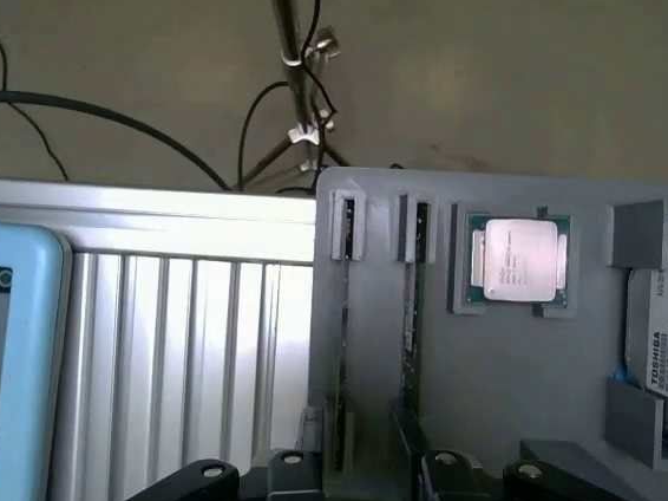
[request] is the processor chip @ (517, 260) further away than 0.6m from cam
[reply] Nope
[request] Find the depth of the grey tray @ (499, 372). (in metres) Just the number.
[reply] 0.254
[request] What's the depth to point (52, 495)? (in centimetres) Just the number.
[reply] 25.0
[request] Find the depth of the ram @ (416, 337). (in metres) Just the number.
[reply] 0.238
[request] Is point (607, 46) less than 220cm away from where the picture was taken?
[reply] Yep
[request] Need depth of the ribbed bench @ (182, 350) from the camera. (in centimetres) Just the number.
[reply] 25.6
